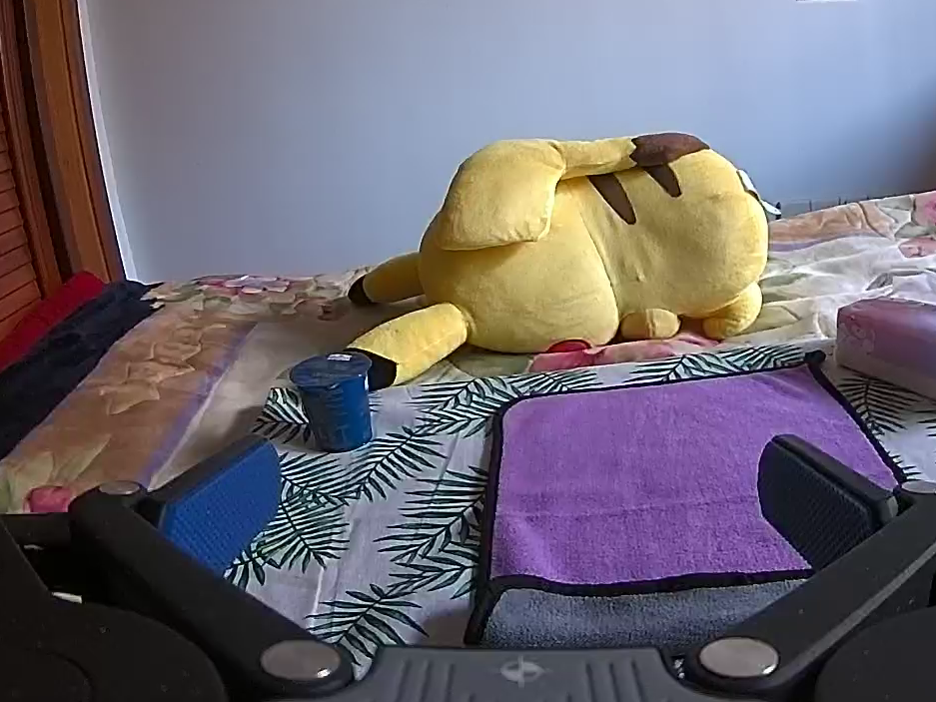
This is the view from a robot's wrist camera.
The object referred to as the blue cylinder located at (331, 381) is roughly 8 centimeters long.
The physical width of the blue cylinder located at (331, 381) comes out to 6 centimeters.
Looking at the blue cylinder located at (331, 381) and the floral bedspread located at (187, 381), what sits nearer the lens is the blue cylinder.
